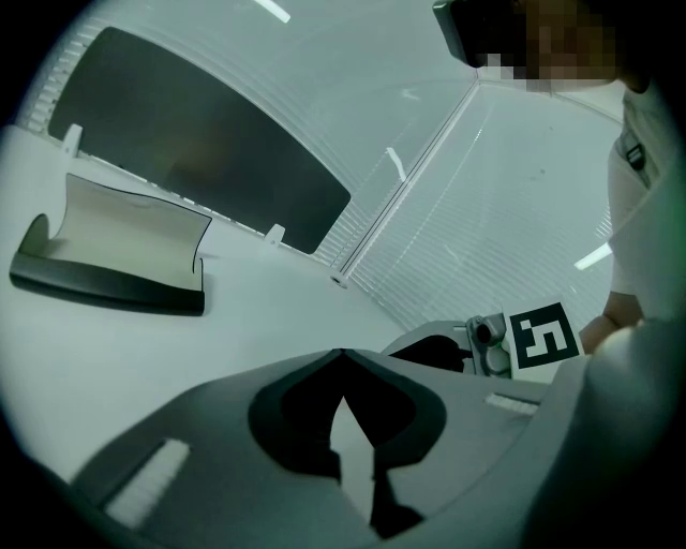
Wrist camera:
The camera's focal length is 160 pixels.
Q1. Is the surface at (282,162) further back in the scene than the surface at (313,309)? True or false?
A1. true

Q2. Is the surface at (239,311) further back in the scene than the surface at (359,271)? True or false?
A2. false

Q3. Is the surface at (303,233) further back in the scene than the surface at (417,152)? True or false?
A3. false

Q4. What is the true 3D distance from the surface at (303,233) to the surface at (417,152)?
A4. As the crow flies, the surface at (303,233) to the surface at (417,152) is 62.9 centimetres.

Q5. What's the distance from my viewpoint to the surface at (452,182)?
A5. The camera sees the surface at (452,182) at a depth of 53.7 centimetres.

